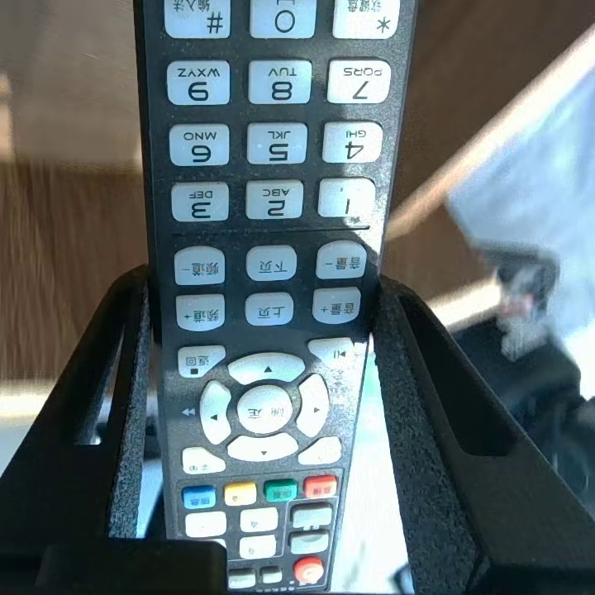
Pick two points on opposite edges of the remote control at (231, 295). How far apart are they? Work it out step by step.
Physical span ≈ 5.2 cm
Edge pixels: (152, 295), (375, 295)
Span in the image = 375 − 152 = 223 px
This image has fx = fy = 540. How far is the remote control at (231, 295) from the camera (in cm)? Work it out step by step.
Distance = focal length × physical span ÷ span in the image = 540 × 5.2 ÷ 223 = 12.6 cm
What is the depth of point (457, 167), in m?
0.20
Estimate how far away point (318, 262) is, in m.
0.12
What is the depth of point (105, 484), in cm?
7.8
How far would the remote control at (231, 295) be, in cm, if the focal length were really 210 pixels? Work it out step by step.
Distance = focal length × physical span ÷ span in the image = 210 × 5.2 ÷ 223 = 4.9 cm
